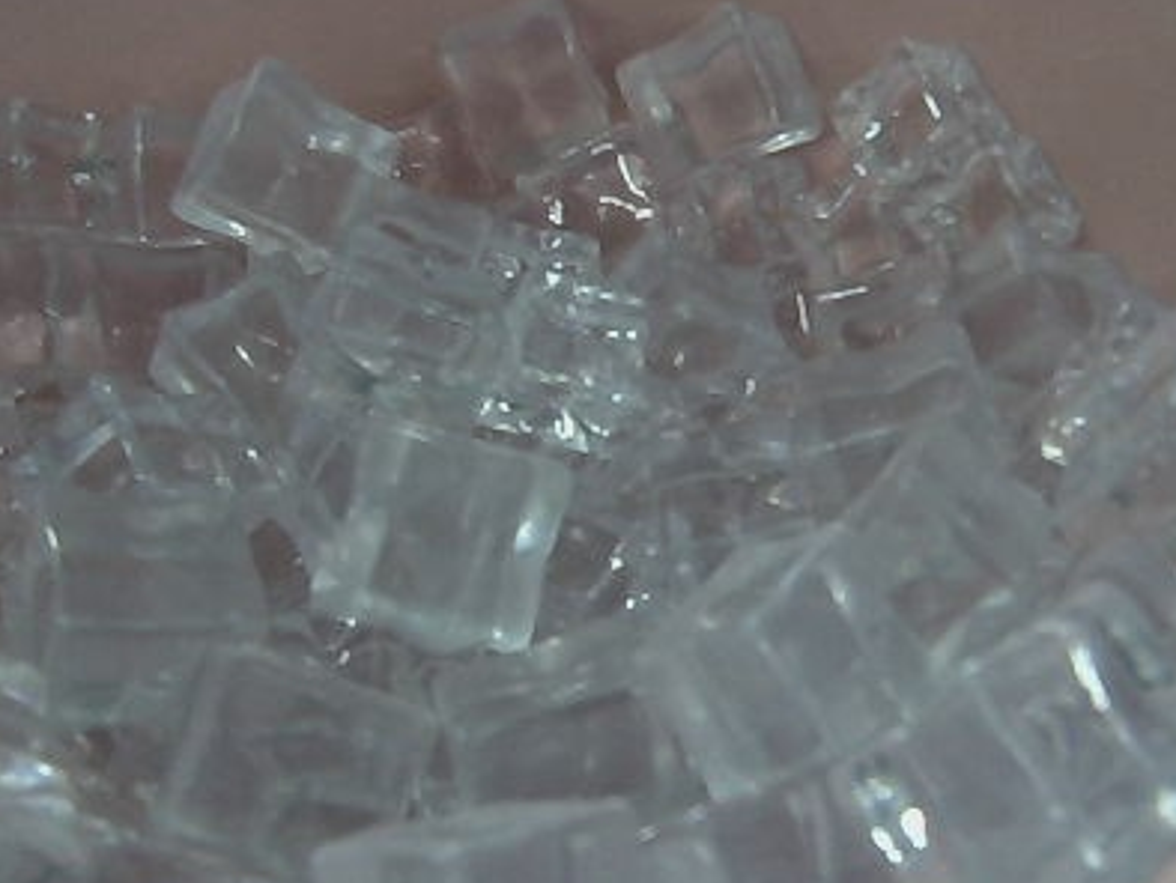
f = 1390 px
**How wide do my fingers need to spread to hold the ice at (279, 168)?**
Looks like 2.5 centimeters.

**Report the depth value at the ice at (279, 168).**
Roughly 20.4 centimeters from the viewpoint.

